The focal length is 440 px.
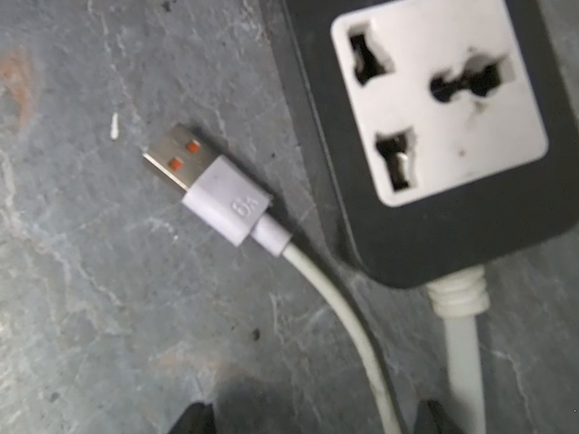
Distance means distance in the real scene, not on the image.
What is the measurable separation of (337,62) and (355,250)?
3.2 centimetres

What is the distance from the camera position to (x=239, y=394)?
10.7cm

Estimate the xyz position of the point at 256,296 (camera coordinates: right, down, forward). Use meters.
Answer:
(-0.008, 0.017, 0.107)

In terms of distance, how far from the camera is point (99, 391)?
0.11 m

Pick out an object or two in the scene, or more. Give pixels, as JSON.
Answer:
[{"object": "white USB cable", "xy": [380, 381]}]

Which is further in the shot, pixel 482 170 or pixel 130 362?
pixel 130 362

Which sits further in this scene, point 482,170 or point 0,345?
point 0,345

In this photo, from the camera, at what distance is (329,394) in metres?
0.11

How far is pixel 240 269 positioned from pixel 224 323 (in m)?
0.01

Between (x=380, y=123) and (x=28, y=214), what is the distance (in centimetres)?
8.2

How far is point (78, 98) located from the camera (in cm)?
10.5

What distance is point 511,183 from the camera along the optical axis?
79 mm

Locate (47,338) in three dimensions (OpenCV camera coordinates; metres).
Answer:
(-0.054, 0.025, 0.105)

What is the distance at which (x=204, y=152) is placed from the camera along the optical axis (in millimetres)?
105

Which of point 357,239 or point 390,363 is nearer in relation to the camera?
point 357,239

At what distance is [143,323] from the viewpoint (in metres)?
0.11

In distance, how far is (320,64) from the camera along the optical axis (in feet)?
0.26

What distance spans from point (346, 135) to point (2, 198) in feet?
0.27
